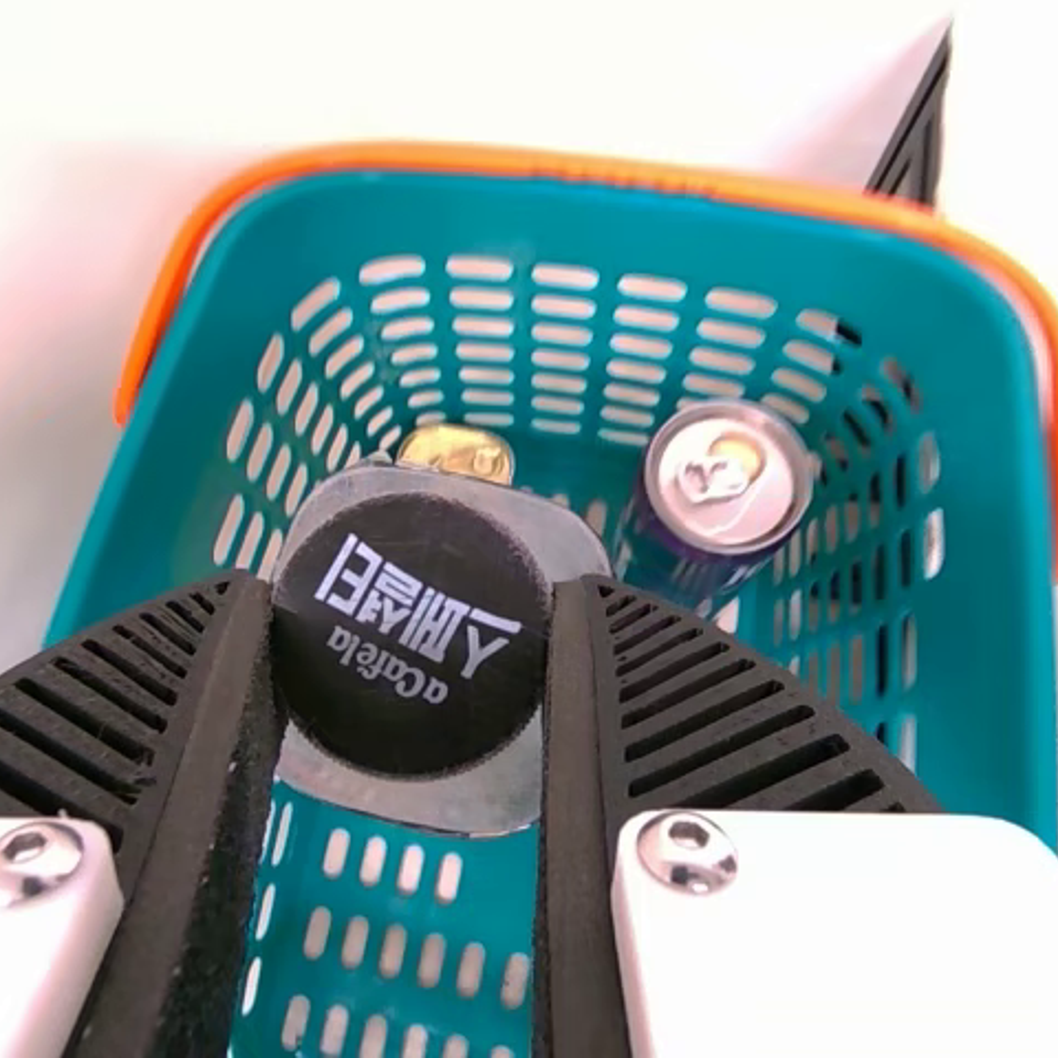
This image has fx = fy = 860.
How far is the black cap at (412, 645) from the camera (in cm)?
11.7
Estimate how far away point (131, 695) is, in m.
0.095
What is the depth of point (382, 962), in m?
0.387
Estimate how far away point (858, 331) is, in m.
0.313
